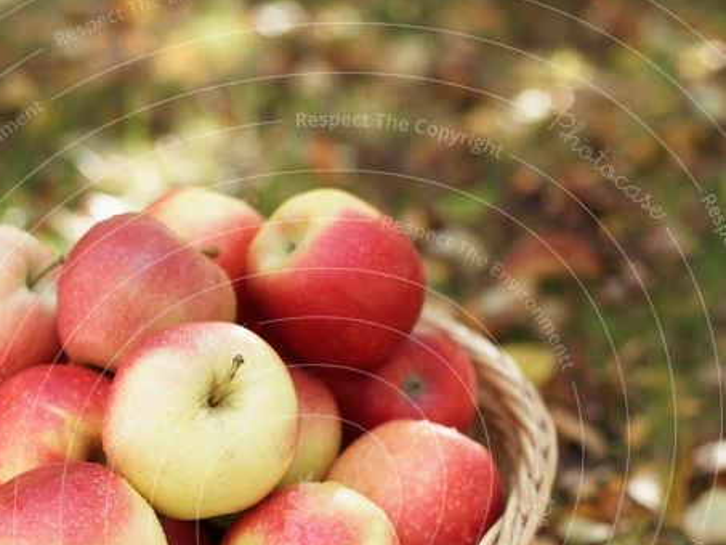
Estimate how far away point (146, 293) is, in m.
1.337
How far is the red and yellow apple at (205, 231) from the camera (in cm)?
139.1
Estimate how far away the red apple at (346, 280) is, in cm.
137.1
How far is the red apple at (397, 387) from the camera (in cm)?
139.6
